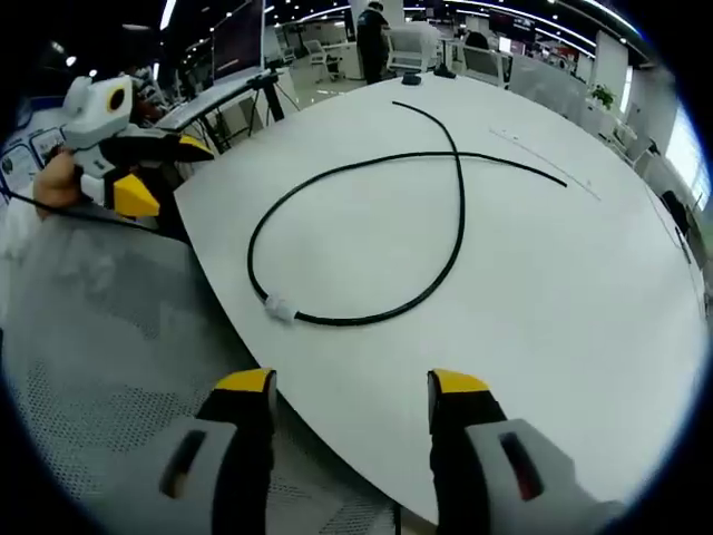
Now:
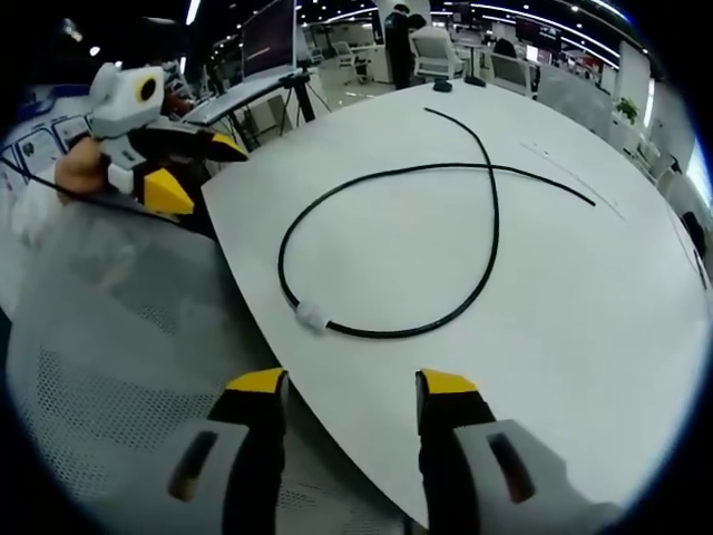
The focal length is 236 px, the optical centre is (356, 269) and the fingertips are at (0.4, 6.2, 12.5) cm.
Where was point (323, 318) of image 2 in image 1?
[291, 310]
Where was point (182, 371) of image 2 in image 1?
[163, 373]
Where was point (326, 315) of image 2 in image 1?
[294, 307]
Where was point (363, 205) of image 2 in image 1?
[331, 198]
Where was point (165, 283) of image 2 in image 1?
[141, 288]
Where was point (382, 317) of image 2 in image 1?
[348, 304]
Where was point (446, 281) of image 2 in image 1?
[411, 266]
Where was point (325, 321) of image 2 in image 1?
[293, 312]
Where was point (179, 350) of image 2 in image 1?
[160, 353]
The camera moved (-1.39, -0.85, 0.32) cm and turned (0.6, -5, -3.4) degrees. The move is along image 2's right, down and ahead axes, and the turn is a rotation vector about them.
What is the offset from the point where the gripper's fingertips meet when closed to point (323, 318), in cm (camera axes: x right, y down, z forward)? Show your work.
Same point in image 1: (291, 310)
Lens distortion: too large to triangulate
Estimated depth ≈ 21.1 cm
Right of the camera = (x − centre x) × depth ÷ focal length = (323 − 356) × 21.1 ÷ 236 = -3.0 cm
Down from the camera = (y − centre y) × depth ÷ focal length = (318 − 269) × 21.1 ÷ 236 = 4.4 cm
Offset = (right, down, depth) − fingertips = (-3.0, 4.4, 21.1) − (0.4, 6.2, 12.5) = (-3.4, -1.8, 8.6) cm
If I closed now, would that point be between the fingertips? no
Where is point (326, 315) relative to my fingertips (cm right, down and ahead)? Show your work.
Same point in image 1: (294, 307)
Lens distortion: too large to triangulate
Estimated depth ≈ 21.7 cm
Right of the camera ≈ -2.7 cm
Down from the camera ≈ 4.4 cm
Offset = (right, down, depth) − fingertips = (-2.7, 4.4, 21.7) − (0.4, 6.2, 12.5) = (-3.1, -1.8, 9.2) cm
If I closed now, would that point be between the fingertips? no
